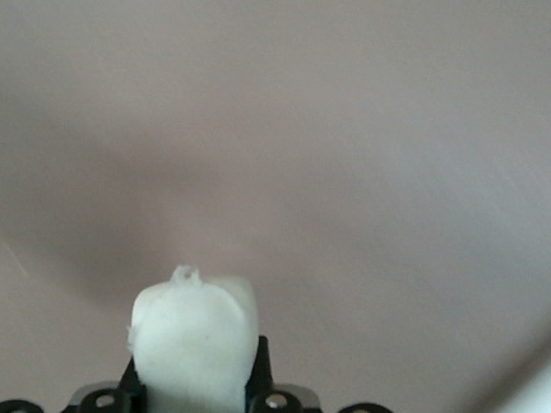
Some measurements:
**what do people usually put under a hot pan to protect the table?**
A trivet

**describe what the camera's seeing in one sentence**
A rounded, whitish lump with a small ragged nub on top sits at the bottom of the frame between black bracket-like parts, against a blurry, plain grey-beige background.

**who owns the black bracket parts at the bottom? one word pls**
Unknown

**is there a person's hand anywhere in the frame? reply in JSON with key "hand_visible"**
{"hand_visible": false}

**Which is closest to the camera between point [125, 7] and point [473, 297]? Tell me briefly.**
Point [125, 7] is closest.

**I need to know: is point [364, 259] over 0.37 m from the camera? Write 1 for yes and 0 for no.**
0

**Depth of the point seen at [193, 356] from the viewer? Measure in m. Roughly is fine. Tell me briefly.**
Its depth is about 0.13 m.

